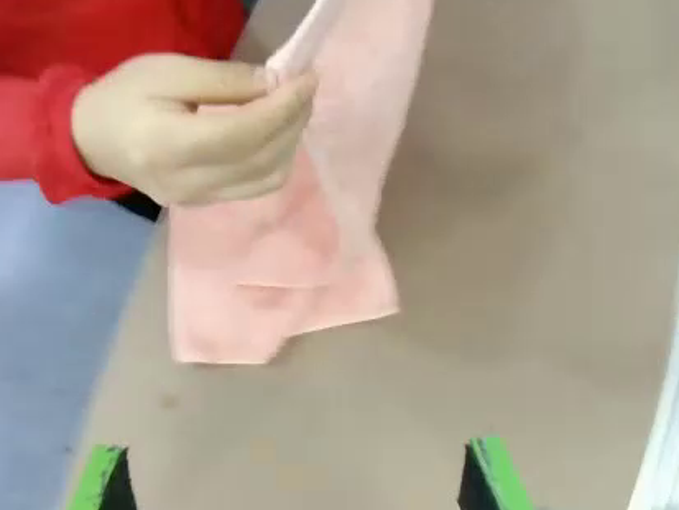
camera to the surface at (0,421) distance pls 172.7 cm.
Guess how far the surface at (676,374) is from the lens. 64.7 cm.
Can you estimate how far the surface at (676,374) is from the surface at (480,387)? 28.9 cm.
How far apart, point to point, are the surface at (576,20) and the surface at (0,421)? 197.2 cm.
Camera distance of the surface at (480,387)? 56.7 cm.
Given the surface at (462,237) and the surface at (278,40), return the one farther from the camera. The surface at (278,40).
Tell me how much more distant the surface at (576,20) is than the surface at (646,222). 10.2 cm.
